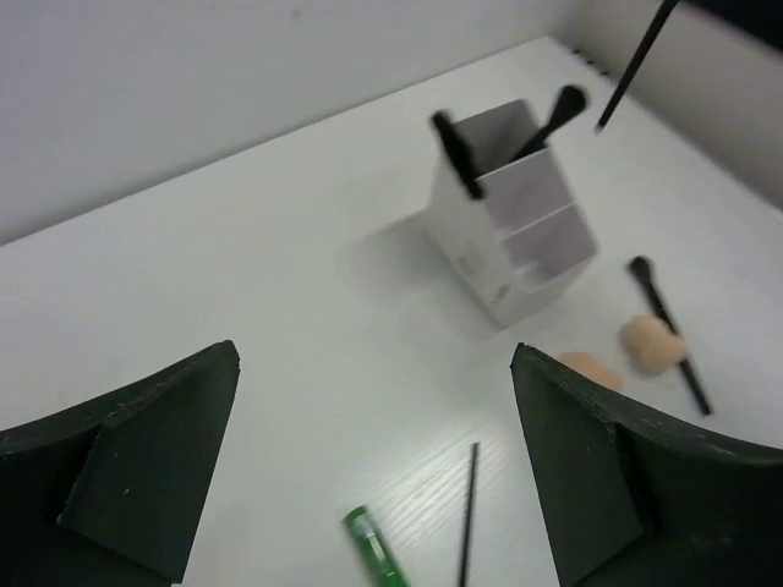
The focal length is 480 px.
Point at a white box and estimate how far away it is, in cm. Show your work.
Pixel: (518, 243)
Edges: (439, 247), (564, 181)
Size in pixels = sqrt((564 - 439)^2 + (247 - 181)^2) = 141 px
Physical size ≈ 13.2 cm
Depth = focal length * physical size / size in pixels = 480 * 13.2 / 141 = 44.9 cm
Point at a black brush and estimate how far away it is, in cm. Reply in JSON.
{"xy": [640, 265], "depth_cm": 51.1}
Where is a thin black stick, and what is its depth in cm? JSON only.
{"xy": [474, 446], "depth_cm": 40.3}
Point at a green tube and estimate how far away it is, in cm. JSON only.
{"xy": [362, 528], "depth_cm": 34.9}
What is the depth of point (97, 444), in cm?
8.1
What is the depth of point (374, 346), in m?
0.439
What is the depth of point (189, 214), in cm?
48.8
